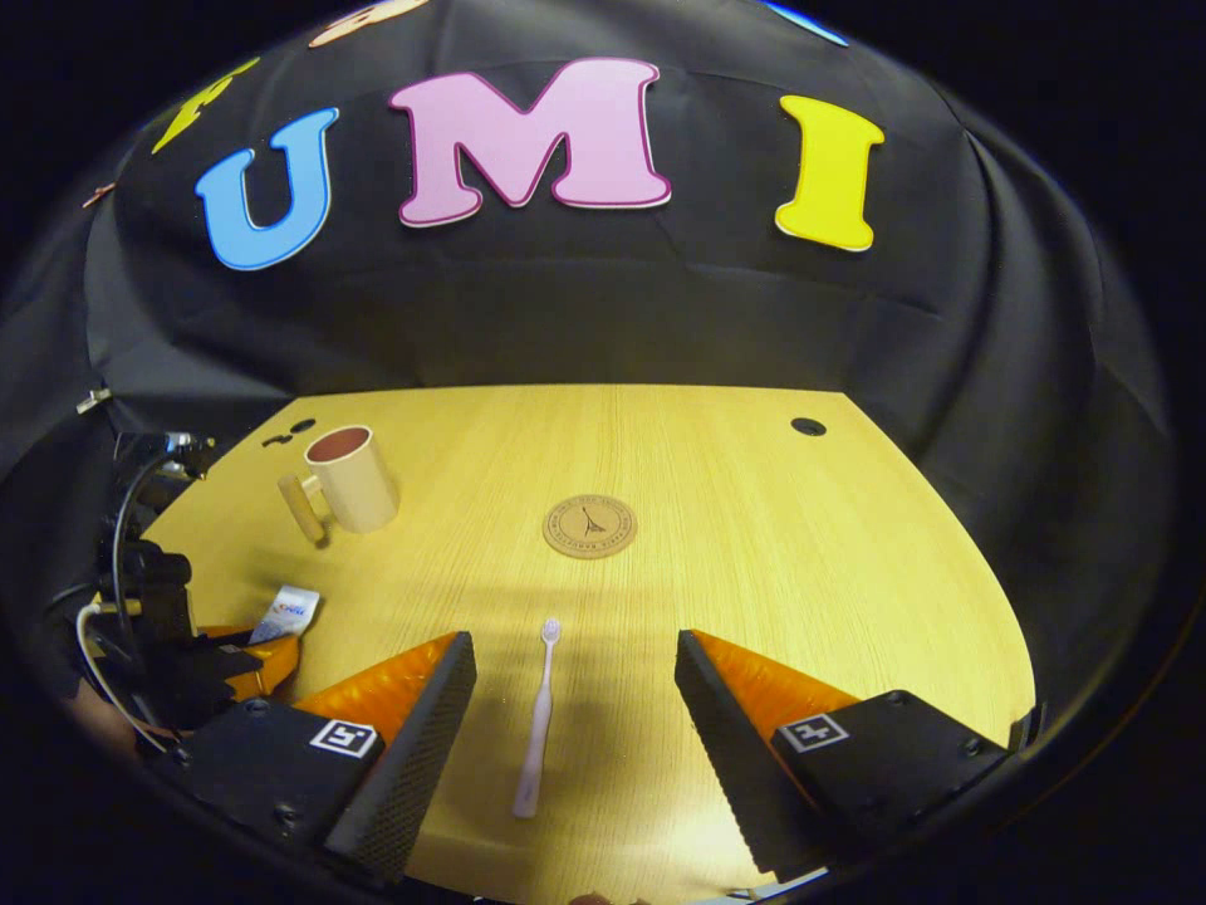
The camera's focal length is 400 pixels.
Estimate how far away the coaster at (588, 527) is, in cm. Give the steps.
Physical size ≈ 8.8 cm
Edge pixels: (544, 527), (636, 527)
Size in pixels = 636 − 544 = 92 px
Distance = focal length × physical size / size in pixels = 400 × 8.8 / 92 = 38.3 cm
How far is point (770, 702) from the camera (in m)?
0.08
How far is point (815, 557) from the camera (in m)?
0.32
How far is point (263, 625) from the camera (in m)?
0.25
